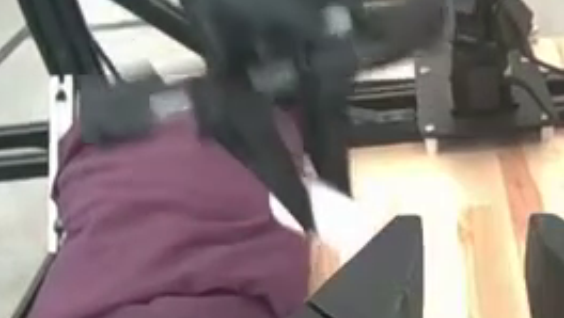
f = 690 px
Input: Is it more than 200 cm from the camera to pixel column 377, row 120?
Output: No
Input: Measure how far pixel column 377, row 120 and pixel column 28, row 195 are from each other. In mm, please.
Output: About 1809 mm, straight-line.
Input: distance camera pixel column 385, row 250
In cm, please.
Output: Close to 9.1 cm.
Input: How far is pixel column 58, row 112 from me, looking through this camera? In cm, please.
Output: It's roughly 65.6 cm from the lens.
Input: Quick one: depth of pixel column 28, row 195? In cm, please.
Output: 225.7 cm, roughly.
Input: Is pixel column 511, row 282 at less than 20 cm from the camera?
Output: No
